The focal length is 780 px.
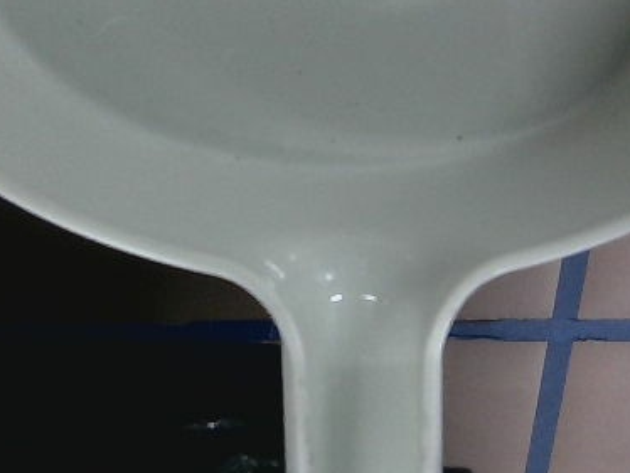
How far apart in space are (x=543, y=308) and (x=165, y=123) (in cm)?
17.1

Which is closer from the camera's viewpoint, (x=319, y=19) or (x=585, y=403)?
(x=319, y=19)

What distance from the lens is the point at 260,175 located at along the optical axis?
0.19 m

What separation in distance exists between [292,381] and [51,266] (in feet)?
0.54

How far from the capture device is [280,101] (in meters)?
0.20

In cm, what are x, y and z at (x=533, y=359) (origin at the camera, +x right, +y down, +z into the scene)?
(8.5, 4.8, 30.8)

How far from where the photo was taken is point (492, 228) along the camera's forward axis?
16.2cm

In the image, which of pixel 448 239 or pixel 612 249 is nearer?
pixel 448 239

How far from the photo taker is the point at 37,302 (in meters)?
0.29

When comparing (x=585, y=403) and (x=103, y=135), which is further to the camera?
(x=585, y=403)

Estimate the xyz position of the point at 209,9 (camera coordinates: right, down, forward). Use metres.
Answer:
(-0.026, -0.057, 0.197)

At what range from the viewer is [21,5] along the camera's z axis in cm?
18.7

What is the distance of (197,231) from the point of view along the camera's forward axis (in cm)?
15.9

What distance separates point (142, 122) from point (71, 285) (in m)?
0.11

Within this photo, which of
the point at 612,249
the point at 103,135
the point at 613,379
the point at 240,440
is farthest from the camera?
the point at 613,379

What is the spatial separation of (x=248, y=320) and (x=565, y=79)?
149 millimetres

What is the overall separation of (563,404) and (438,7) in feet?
0.61

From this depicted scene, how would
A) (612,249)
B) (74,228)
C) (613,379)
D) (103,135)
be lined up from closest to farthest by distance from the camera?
(74,228)
(103,135)
(612,249)
(613,379)

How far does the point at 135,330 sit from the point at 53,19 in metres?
0.14

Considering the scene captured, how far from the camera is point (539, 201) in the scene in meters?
0.17

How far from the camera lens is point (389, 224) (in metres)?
0.17

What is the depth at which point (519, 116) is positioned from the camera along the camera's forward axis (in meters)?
0.20

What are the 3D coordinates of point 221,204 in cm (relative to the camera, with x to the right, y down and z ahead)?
(-2.1, -0.7, 17.3)
